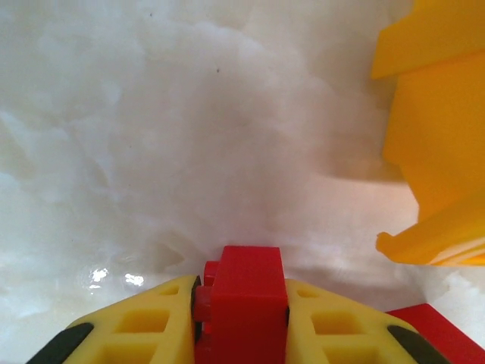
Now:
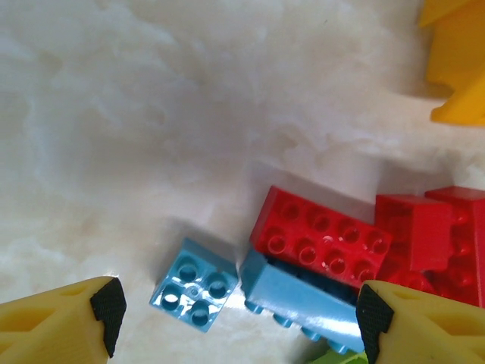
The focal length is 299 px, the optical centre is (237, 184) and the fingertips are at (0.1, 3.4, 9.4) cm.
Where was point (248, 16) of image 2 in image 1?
[89, 67]
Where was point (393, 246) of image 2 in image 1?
out of view
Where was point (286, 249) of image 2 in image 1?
out of view
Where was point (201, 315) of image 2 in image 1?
out of view
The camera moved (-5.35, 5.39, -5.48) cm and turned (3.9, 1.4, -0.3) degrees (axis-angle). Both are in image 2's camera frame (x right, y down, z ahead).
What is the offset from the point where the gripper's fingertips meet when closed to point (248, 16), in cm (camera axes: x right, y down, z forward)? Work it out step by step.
Same point in image 1: (89, 67)
Lens distortion: small
Without the rotation = (89, 67) rotated by (-3.9, -1.4, 0.3) degrees = (84, 88)
Shift in x = 84 - 248 = -164 px
Pixels from centre = 84 - 237 = -153 px
Depth = (focal length · move right - pixels from centre · move ahead) / shift = (299 · (-5.35) - (-153) · (-5.48)) / (-164) = (-1599.65 - 838.44) / (-164) = -2438.09 / (-164) = 14.9 cm
Right of the camera = (x - centre x) · depth / focal length = (248 - 237) · 14.9 / 299 = 0.5 cm
Down from the camera = (y - centre y) · depth / focal length = (16 - 184) · 14.9 / 299 = -8.4 cm
From the fingertips = (right, down, depth) - fingertips = (0.5, -8.4, 14.9) - (0.1, 3.4, 9.4) = (0.4, -11.8, 5.5) cm
Between the fingers? no
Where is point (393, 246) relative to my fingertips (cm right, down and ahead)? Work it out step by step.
Same point in image 1: out of view, so can't triangulate
Estimated depth ≈ 14.8 cm
Right of the camera = (x - centre x) · depth / focal length = (393 - 237) · 14.8 / 299 = 7.7 cm
Down from the camera = (y - centre y) · depth / focal length = (246 - 184) · 14.8 / 299 = 3.1 cm
From the fingertips = (right, down, depth) - fingertips = (7.7, 3.1, 14.8) - (0.1, 3.4, 9.4) = (7.6, -0.3, 5.4) cm
Between the fingers? no
